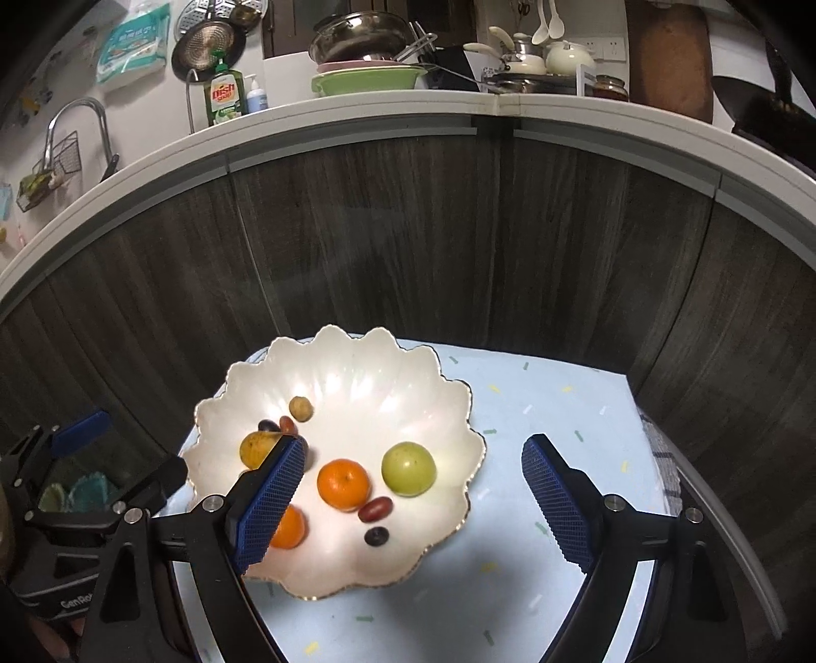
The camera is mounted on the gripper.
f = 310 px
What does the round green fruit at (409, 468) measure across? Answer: I'd say 4.7 cm.
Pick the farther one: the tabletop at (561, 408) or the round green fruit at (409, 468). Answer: The tabletop sits farther back.
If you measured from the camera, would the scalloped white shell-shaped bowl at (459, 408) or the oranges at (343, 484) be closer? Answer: Pretty sure it's the oranges.
